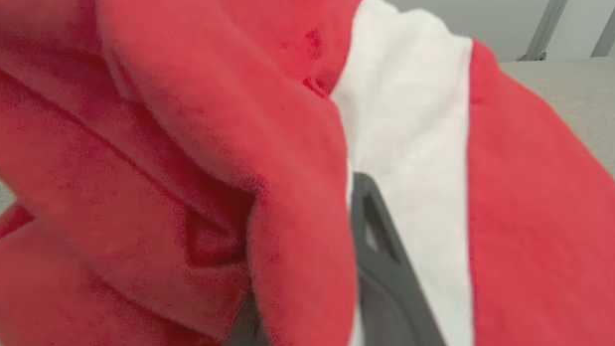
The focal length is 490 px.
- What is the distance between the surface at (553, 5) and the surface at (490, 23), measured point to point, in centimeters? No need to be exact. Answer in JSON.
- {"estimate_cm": 22}
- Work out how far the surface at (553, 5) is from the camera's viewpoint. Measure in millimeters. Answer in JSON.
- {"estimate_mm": 1052}
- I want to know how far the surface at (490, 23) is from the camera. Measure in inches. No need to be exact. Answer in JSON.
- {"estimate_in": 38}
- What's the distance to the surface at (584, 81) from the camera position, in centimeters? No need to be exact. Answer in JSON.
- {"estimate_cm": 50}
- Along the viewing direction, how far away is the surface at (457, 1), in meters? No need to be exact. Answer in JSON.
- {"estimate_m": 0.87}
